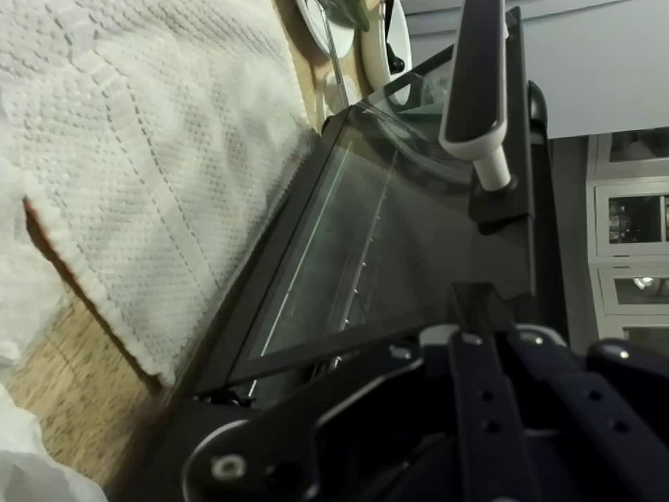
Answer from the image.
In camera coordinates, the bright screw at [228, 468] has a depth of 87 millimeters.
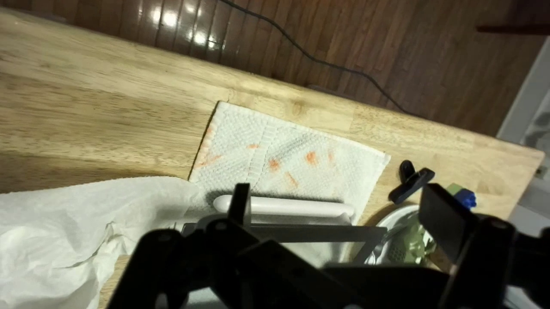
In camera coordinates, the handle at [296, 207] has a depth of 395 millimeters.
